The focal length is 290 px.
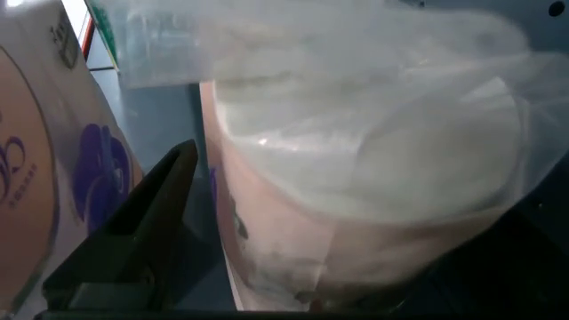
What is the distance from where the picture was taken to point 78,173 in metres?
0.134

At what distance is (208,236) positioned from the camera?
22.9 cm

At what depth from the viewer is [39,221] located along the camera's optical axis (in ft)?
0.348

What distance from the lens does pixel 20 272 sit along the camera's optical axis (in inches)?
3.91

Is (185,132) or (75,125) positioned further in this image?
(185,132)

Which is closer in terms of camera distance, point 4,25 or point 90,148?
point 4,25

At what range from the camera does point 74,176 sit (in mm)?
130

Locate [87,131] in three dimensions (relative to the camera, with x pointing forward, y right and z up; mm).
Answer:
(147, -102, 15)

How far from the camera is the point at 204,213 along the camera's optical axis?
0.245 meters

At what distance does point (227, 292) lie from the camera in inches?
7.88

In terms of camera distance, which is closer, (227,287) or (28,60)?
(28,60)

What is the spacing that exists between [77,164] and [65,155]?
0.011 metres

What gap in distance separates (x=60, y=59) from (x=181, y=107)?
9.37 inches

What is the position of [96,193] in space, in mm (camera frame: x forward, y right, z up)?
(150, -99, -18)

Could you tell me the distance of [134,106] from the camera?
0.358 m

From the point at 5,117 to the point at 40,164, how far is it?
0.068ft

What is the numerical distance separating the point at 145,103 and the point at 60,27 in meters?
0.241

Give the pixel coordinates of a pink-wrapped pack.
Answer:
(373, 178)
